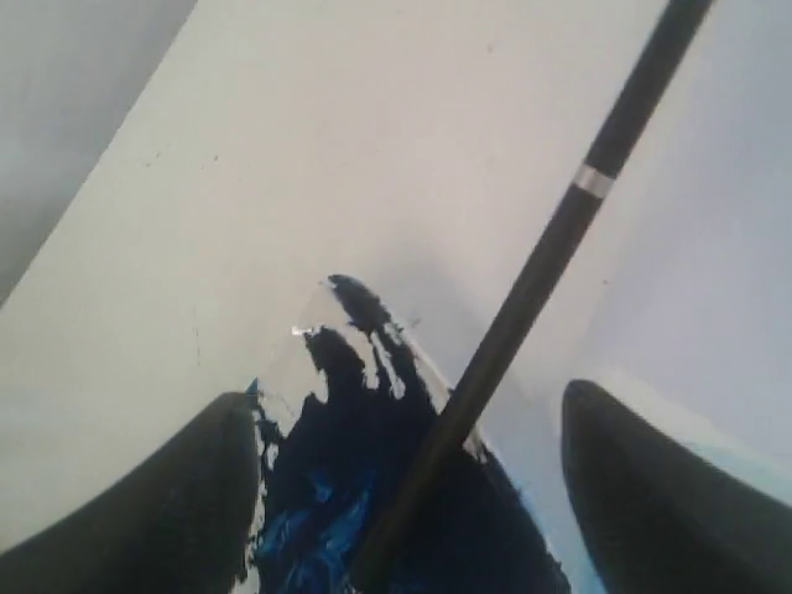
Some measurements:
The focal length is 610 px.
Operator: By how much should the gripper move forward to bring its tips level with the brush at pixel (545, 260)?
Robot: 98 mm.
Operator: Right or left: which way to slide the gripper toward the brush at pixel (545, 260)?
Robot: Right.
